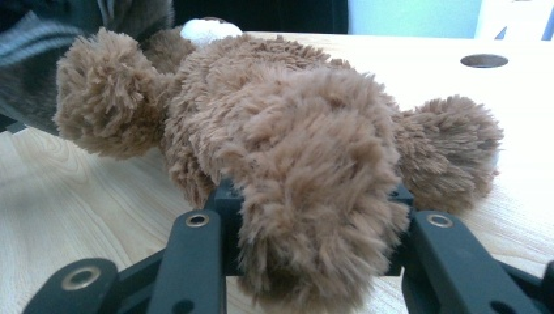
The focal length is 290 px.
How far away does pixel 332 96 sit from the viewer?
0.09 m

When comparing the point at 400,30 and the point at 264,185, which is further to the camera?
the point at 400,30

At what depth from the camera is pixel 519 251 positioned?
0.514ft

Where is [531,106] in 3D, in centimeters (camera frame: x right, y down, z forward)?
(23.9, -4.7, 26.5)

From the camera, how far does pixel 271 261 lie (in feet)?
0.24

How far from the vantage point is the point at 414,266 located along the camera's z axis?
0.236 ft

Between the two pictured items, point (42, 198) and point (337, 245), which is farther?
point (42, 198)

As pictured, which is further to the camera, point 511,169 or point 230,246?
point 511,169

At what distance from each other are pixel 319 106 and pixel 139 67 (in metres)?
0.11

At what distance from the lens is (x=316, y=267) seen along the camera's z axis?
7.0cm

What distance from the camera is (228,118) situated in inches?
3.77

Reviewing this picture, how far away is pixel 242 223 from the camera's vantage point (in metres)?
0.08

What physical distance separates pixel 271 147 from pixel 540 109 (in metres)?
0.30

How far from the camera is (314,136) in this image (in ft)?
0.26

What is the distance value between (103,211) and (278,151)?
0.24 metres

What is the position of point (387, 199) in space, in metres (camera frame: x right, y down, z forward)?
(0.030, 0.011, 0.076)

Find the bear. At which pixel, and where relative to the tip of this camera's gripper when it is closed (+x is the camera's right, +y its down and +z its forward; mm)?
(314, 196), offset (1, 4, -38)

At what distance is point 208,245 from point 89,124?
117mm
